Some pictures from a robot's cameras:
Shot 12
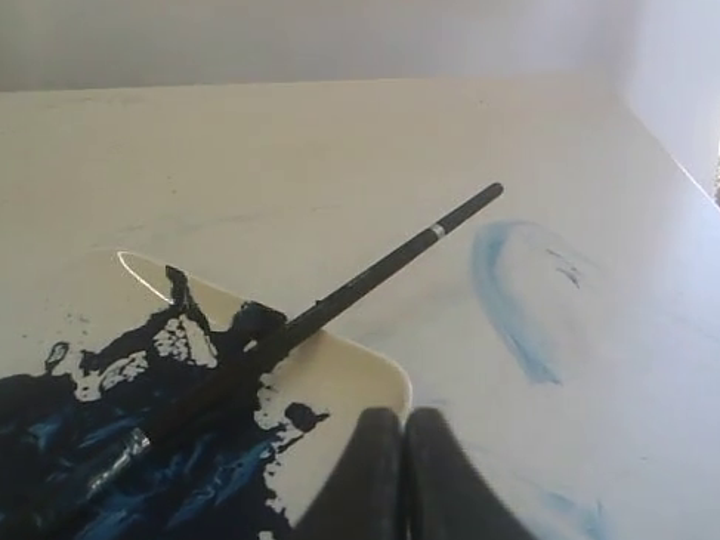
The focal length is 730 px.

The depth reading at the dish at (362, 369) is 13.4 inches.
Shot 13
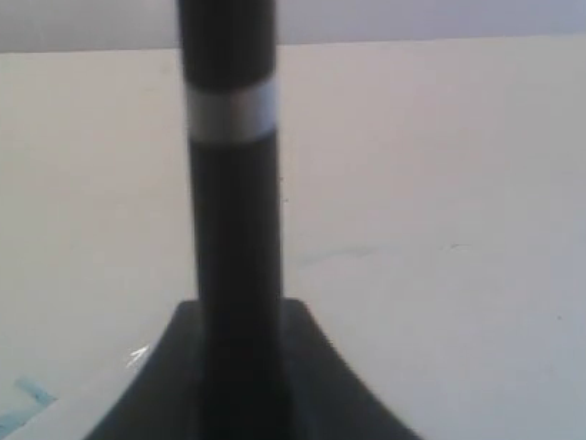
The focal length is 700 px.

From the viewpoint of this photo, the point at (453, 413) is 13.4 inches away.
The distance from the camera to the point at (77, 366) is 15.1 inches.
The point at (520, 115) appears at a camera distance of 20.2 inches.
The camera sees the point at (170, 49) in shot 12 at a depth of 29.4 inches.
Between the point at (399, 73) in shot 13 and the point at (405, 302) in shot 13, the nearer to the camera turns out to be the point at (405, 302) in shot 13.
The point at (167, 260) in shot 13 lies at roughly 17.3 inches from the camera.
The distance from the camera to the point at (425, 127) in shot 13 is 20.3 inches.
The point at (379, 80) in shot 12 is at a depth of 27.9 inches.
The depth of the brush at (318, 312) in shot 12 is 14.4 inches.
